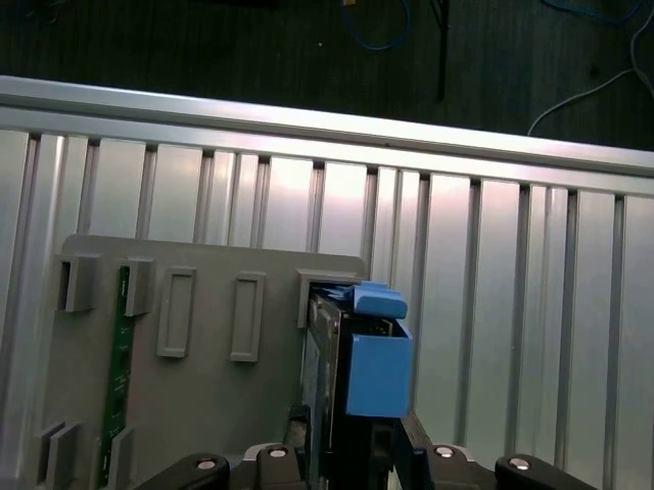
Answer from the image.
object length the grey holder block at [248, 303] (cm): 5.8
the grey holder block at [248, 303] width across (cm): 1.8
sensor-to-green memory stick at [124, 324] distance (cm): 25.1
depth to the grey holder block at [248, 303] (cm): 26.9
